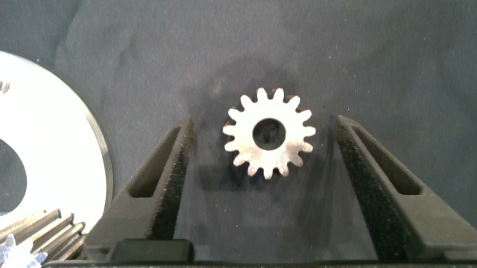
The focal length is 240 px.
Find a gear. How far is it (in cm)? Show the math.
Pixel: (267, 159)
Edge pixels: (262, 169), (276, 89)
Span in pixels = √((276 − 262)² + (169 − 89)²) = 81 px
Real span ≈ 3.9 cm
Depth = focal length × real span / span in pixels = 240 × 3.9 / 81 = 11.6 cm
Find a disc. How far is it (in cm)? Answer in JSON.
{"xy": [50, 131], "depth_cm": 13.0}
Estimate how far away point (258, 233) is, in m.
0.143
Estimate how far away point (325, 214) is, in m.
0.141
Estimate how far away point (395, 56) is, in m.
0.127
